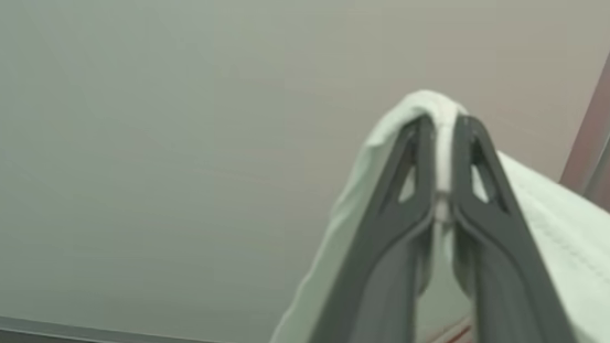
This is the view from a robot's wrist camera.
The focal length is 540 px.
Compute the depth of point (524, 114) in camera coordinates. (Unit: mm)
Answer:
450
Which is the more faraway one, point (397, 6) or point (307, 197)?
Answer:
point (307, 197)
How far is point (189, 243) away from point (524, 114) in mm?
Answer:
348
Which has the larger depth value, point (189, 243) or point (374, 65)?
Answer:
point (189, 243)
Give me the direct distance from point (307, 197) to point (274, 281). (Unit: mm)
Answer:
109
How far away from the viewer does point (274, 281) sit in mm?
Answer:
585
